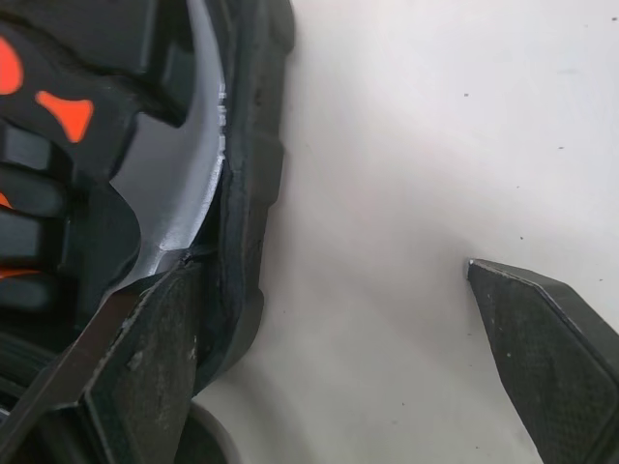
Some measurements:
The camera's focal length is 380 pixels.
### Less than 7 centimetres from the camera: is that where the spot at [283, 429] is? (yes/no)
No

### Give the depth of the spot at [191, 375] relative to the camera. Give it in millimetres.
85 millimetres

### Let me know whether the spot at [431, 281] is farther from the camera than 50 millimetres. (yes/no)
Yes

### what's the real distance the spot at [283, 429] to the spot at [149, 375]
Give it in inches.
2.9 inches

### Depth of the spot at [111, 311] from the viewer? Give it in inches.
2.6 inches

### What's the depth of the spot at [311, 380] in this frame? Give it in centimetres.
12.2 centimetres

